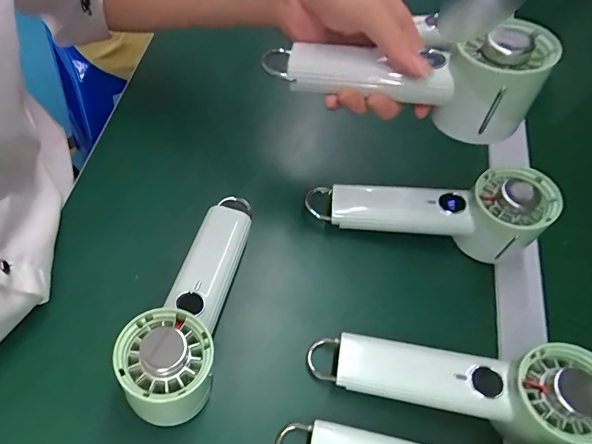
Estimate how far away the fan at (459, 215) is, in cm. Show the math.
Edge pixels: (312, 215), (560, 191)
Physical size ≈ 22.5 cm
Size in the image = √((560 − 312)² + (215 − 191)²) = 249 px
Focal length ≈ 420 px
Distance from the camera = focal length × physical size ÷ size in the image = 420 × 22.5 ÷ 249 = 38.0 cm
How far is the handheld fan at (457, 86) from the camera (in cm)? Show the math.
Edge pixels: (263, 57), (556, 65)
Physical size ≈ 21.7 cm
Size in the image = √((556 − 263)² + (65 − 57)²) = 293 px
Distance from the camera = focal length × physical size ÷ size in the image = 420 × 21.7 ÷ 293 = 31.1 cm
